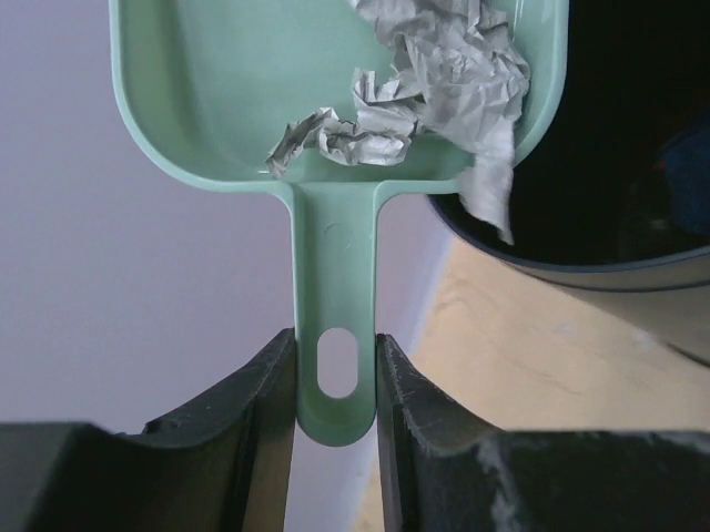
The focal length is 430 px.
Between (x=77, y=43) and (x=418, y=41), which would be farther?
(x=77, y=43)

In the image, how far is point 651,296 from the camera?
0.527 ft

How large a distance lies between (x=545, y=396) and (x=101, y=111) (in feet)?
1.581

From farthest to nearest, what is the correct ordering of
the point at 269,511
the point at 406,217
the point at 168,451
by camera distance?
the point at 406,217, the point at 269,511, the point at 168,451

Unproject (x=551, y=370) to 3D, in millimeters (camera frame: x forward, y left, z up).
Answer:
(410, -181, -96)

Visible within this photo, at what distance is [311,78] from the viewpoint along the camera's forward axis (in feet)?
0.500

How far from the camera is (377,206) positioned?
13.3 cm

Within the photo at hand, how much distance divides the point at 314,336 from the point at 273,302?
1.189ft

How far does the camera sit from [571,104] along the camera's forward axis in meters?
0.307

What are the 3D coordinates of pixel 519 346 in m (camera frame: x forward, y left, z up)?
(0.444, -0.162, -0.079)

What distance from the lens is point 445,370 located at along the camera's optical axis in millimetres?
514

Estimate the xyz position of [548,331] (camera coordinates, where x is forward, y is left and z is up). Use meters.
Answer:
(0.422, -0.183, -0.061)

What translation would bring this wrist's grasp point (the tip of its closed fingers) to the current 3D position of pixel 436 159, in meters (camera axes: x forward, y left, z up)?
(0.007, -0.035, 0.064)

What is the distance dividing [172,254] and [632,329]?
428 millimetres

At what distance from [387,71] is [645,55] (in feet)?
0.857

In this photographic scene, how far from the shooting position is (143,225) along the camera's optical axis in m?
0.411

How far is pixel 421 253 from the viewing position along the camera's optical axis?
577 millimetres

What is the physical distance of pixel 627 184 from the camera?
37.0 centimetres

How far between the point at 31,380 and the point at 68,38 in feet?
0.993

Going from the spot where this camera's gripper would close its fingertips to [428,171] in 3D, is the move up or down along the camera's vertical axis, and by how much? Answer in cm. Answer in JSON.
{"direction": "up", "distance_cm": 6.0}

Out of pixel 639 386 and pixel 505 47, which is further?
pixel 639 386

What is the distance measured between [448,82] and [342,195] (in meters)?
0.050

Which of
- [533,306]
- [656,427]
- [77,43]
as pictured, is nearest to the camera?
[656,427]

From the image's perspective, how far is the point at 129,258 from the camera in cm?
41.0

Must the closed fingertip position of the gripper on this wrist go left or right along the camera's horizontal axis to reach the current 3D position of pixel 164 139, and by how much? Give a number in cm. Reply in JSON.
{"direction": "left", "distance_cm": 5.6}

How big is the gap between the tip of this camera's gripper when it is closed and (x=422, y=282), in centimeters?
44.6

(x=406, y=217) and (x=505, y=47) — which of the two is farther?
(x=406, y=217)
